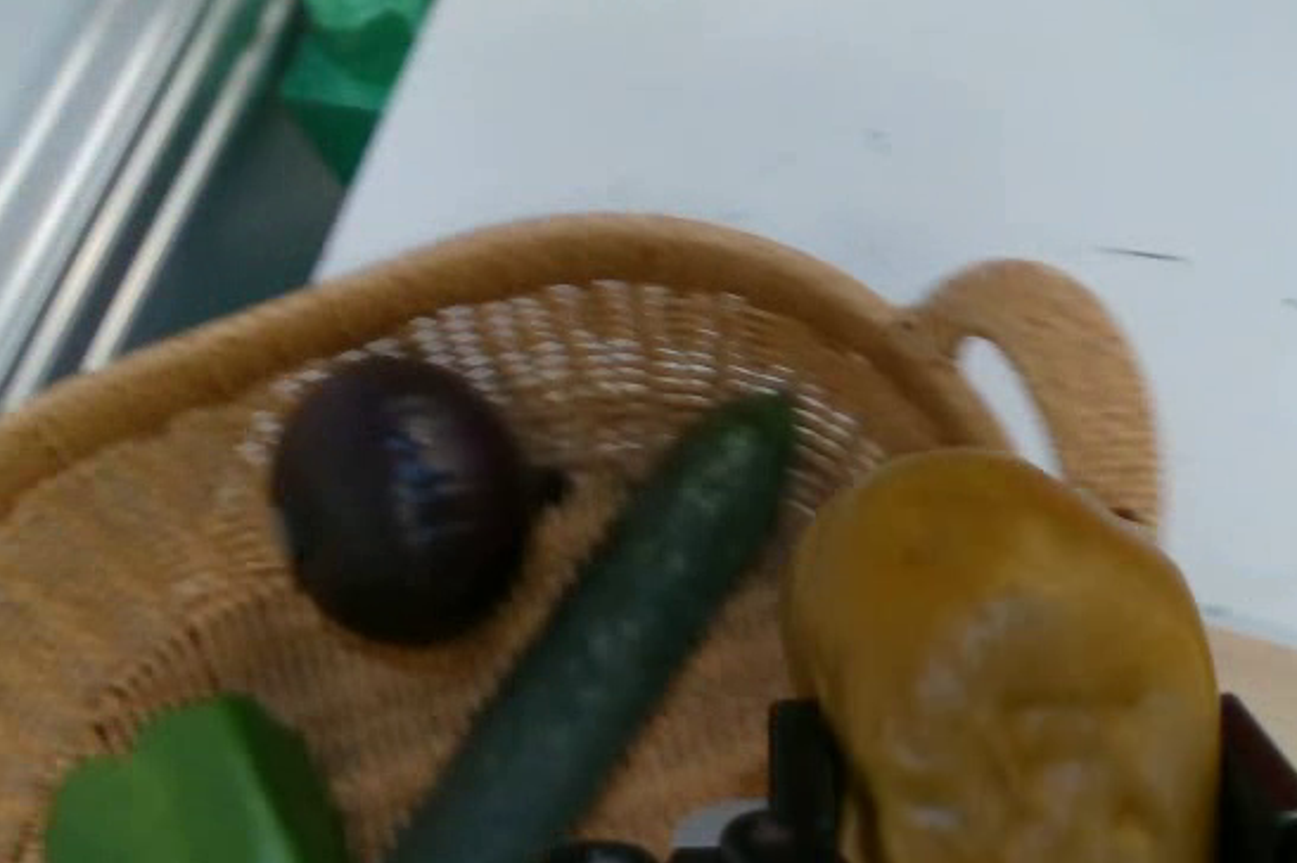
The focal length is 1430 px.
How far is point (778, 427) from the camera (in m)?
0.412
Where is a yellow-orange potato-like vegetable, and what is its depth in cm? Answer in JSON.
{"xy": [1025, 717], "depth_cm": 15.9}
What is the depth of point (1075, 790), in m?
0.157
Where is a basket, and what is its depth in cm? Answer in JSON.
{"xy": [124, 572], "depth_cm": 43.2}
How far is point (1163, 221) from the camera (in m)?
0.459
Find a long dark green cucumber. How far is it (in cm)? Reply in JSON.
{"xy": [574, 740], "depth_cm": 36.5}
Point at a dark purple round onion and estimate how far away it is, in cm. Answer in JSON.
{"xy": [404, 501], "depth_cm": 37.7}
